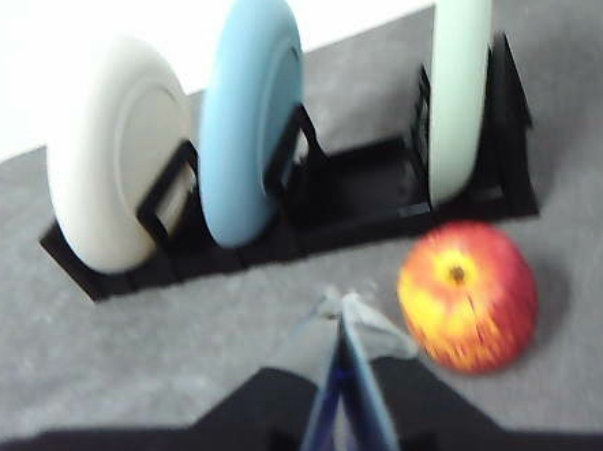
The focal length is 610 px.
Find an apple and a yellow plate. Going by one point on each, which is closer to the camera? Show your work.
Apple: at (468, 296), depth ≈ 30.2 cm
Yellow plate: at (113, 153), depth ≈ 46.7 cm
Depths: 30.2 < 46.7
Answer: apple
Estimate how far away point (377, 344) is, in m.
0.10
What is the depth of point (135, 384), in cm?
44.9
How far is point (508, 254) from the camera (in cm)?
31.0
